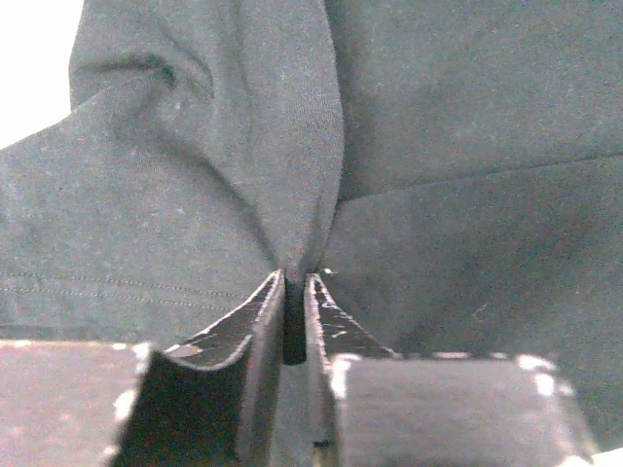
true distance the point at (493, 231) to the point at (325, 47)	4.0 inches
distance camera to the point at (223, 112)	6.0 inches
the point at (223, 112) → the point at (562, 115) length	5.4 inches
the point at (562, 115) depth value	6.0 inches
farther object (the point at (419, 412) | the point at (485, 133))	The point at (485, 133)
